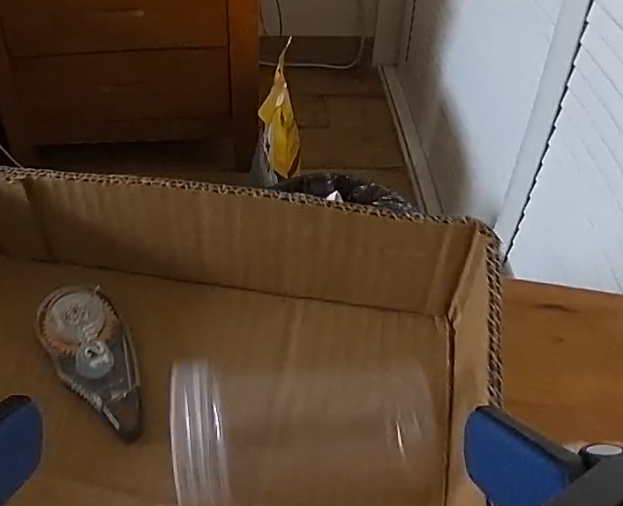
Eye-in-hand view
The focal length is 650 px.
Q1. Depth of the open cardboard box at pixel <208, 215> from the viewer?
(A) 29 centimeters
(B) 61 centimeters
A1. A

Q2. what is distance of the correction tape dispenser at pixel <93, 356> to the camera
(A) 27 centimeters
(B) 44 centimeters
(C) 17 centimeters
(D) 71 centimeters
A2. A

Q3. farther from camera: the wooden nightstand at pixel <120, 21> or the spot at pixel <385, 375>?
(A) the wooden nightstand at pixel <120, 21>
(B) the spot at pixel <385, 375>
A3. A

Q4. How far is the spot at pixel <437, 323> from me, looking through this camera?
(A) 19 centimeters
(B) 31 centimeters
A4. B

Q5. What's the distance from my viewpoint to the spot at pixel <99, 120>?
(A) 53 centimeters
(B) 486 centimeters
(C) 111 centimeters
(D) 233 centimeters
A5. C

Q6. Distance of the spot at pixel <619, 375> from the lens?
(A) 31 centimeters
(B) 14 centimeters
A6. A

